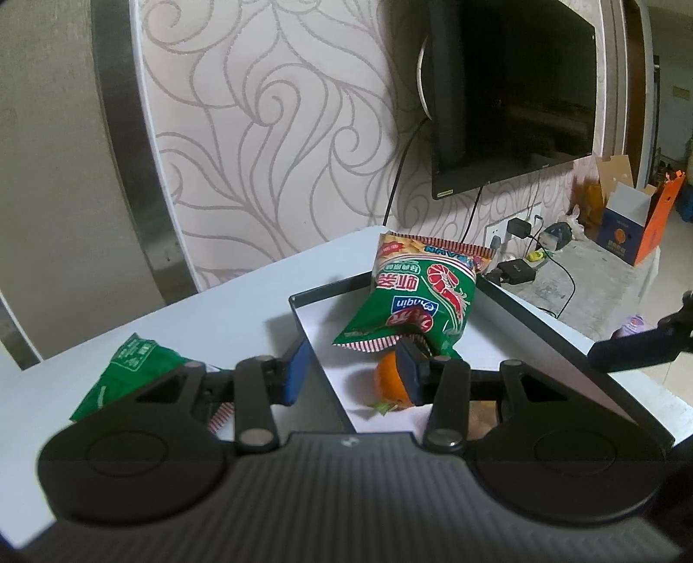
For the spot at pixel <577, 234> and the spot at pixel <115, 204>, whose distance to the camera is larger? The spot at pixel <577, 234> is the more distant one.
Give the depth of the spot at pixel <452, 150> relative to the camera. About 22.0 inches.
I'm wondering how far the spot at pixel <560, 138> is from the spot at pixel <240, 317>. It's about 38.5 inches.
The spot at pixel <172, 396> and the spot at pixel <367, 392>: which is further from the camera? The spot at pixel <367, 392> is farther.
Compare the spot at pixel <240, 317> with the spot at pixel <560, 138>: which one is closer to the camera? It's the spot at pixel <240, 317>.
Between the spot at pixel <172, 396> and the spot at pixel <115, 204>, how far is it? Somewhere around 15.2 inches.
